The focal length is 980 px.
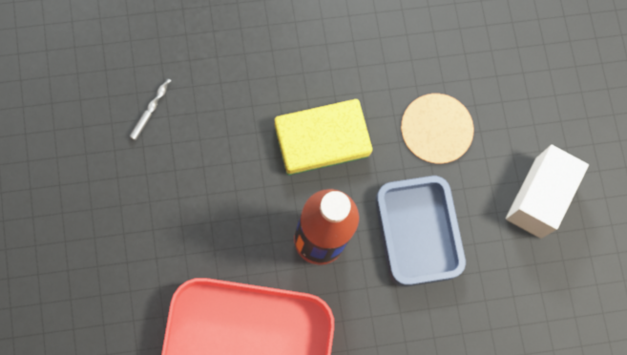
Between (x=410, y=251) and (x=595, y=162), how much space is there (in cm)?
26.8

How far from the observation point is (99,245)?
1.18 m

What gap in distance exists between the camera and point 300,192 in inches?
47.98

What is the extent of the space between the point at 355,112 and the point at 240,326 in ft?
0.98

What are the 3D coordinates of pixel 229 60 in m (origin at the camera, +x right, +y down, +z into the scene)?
(-0.108, -0.150, 1.254)

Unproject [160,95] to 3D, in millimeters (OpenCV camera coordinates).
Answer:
(-192, -102, 1226)

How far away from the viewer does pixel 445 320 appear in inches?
47.01

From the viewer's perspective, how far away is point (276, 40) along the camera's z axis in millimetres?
1266

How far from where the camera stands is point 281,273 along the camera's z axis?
119.2 centimetres

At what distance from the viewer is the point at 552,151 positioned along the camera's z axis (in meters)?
1.19

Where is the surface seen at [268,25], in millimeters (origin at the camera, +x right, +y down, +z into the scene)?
(-58, -197, 1270)

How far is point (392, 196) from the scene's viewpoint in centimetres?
122.4

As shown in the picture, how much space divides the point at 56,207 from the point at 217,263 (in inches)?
8.18

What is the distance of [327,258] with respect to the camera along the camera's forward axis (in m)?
1.15

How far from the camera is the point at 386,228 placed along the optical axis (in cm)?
119.1

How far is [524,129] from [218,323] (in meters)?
0.46
